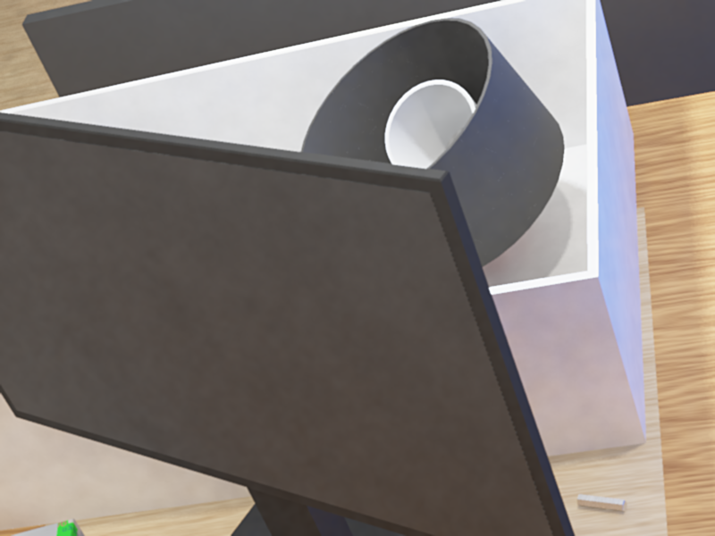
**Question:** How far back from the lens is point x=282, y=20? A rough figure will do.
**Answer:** approximately 5 feet

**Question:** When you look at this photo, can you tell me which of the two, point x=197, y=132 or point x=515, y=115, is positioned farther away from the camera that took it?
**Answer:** point x=197, y=132

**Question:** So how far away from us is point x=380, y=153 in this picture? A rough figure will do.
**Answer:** approximately 5 feet

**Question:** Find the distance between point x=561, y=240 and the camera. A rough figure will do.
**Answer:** approximately 5 feet

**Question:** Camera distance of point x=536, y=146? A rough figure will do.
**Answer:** approximately 4 feet

